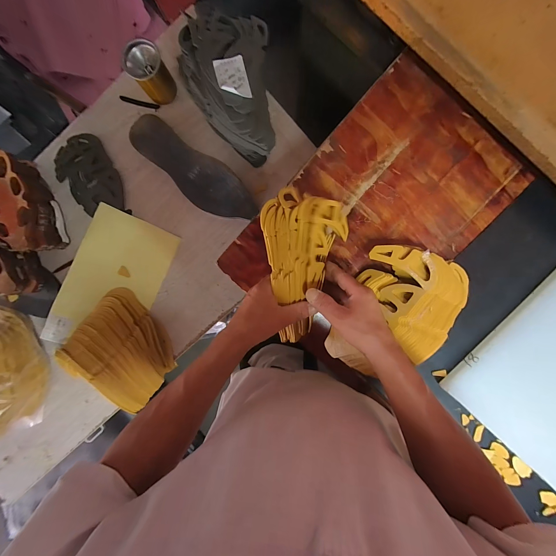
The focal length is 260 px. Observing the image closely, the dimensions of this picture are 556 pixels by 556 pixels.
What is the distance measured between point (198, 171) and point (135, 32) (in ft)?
3.58

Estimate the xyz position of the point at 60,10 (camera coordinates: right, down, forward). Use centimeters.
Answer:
(-87.9, -108.4, 106.0)

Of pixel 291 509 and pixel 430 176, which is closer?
pixel 291 509

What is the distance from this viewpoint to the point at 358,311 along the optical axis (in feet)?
1.16

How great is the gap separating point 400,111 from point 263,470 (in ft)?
1.85

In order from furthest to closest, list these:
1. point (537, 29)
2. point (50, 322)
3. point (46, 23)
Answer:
point (46, 23)
point (50, 322)
point (537, 29)

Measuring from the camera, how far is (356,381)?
0.48 m

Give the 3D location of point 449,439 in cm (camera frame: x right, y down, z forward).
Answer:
(20.3, 19.0, 30.2)

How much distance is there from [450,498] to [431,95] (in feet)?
1.96

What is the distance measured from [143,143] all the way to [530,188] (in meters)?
0.78

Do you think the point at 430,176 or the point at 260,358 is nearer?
the point at 430,176

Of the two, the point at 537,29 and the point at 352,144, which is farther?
the point at 352,144

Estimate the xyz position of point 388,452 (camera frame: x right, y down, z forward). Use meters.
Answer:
(0.124, 0.194, 0.286)

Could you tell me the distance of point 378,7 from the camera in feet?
1.29

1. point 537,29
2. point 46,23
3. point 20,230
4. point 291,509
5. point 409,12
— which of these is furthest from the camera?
point 46,23

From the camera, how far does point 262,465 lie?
0.25m

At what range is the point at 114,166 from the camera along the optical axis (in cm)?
61.2

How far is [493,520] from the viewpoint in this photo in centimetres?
26.8

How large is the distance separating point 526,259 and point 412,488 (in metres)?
0.45

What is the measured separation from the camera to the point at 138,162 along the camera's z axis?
602 millimetres

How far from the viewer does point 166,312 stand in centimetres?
63.9

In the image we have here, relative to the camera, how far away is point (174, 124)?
0.60 m

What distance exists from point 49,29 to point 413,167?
59.70 inches
